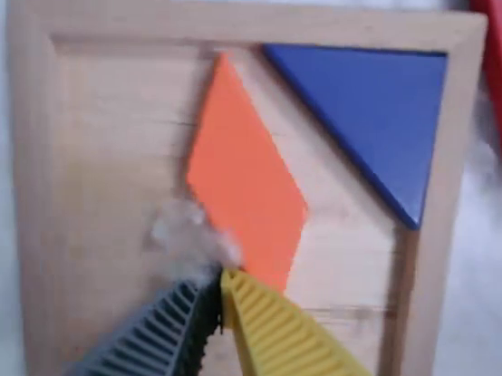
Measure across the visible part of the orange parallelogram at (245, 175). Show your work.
Real size: about 2.6 cm
Edge pixels: (199, 200), (281, 156)
Size in the image = sqrt((281 - 199)^2 + (200 - 156)^2) = 93 px
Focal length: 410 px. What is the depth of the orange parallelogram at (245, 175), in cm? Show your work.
Depth = focal length * real size / size in the image = 410 * 2.6 / 93 = 11.5 cm
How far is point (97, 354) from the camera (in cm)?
8.8
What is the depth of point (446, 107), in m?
0.112
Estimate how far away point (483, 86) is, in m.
0.116
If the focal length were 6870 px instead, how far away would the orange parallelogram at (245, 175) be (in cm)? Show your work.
Depth = focal length * real size / size in the image = 6870 * 2.6 / 93 = 192.1 cm
